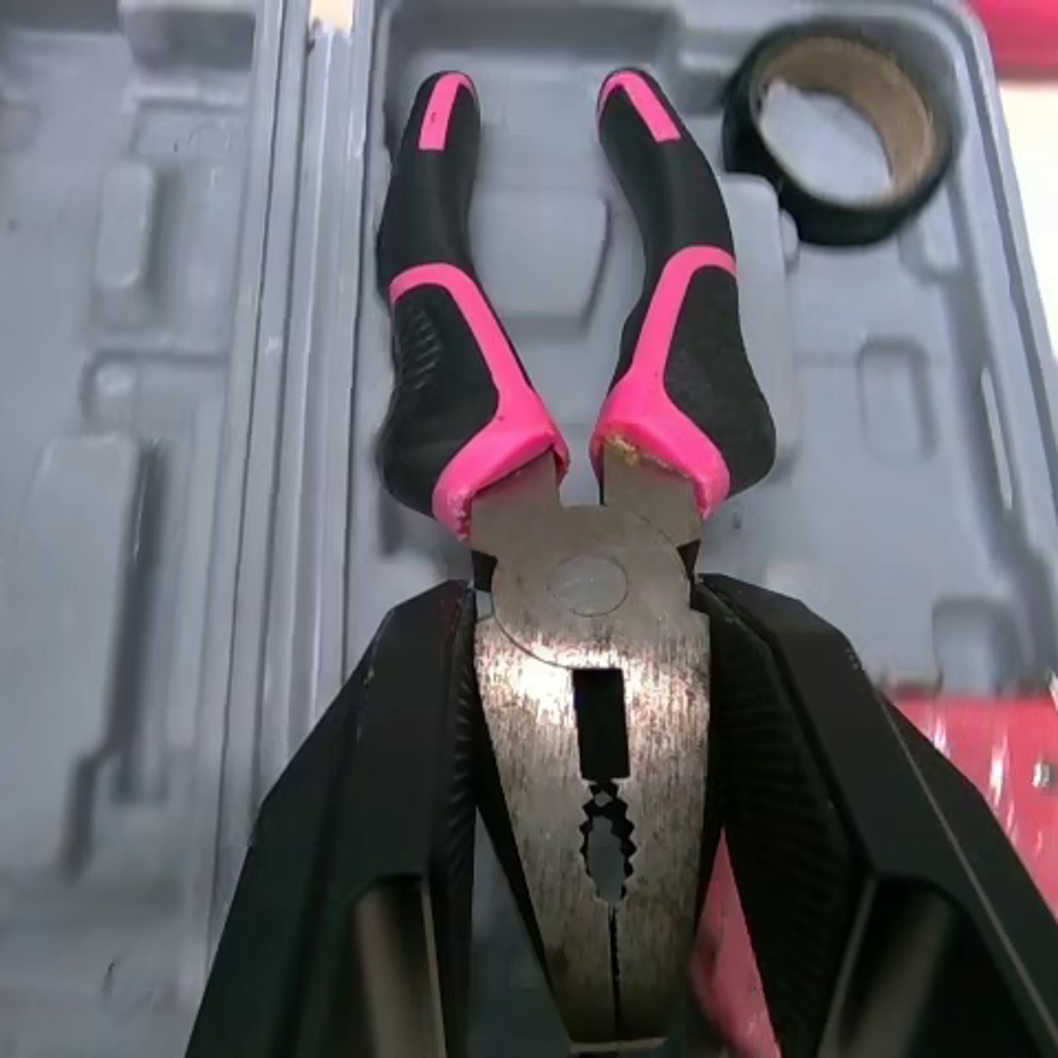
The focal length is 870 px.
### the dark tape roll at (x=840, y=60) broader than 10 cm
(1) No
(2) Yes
(1)

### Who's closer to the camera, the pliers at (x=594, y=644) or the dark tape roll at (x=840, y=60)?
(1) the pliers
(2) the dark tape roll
(1)

